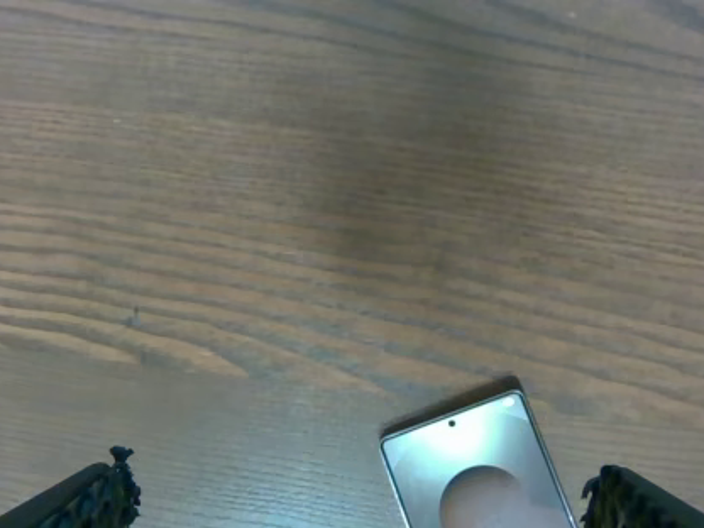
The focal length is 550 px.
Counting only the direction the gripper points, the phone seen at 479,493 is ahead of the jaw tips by 5.2 inches.
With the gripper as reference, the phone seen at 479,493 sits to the right.
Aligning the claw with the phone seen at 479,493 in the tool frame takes 2.3 inches right and 5.2 inches down.
